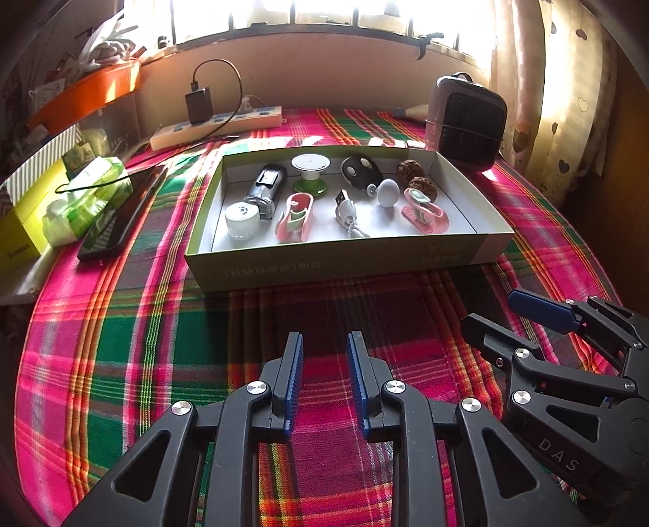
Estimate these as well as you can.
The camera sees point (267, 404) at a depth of 73 millimeters.
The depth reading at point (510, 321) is 149 millimeters.
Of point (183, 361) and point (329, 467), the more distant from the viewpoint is point (183, 361).
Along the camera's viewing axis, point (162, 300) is 151 millimeters out.
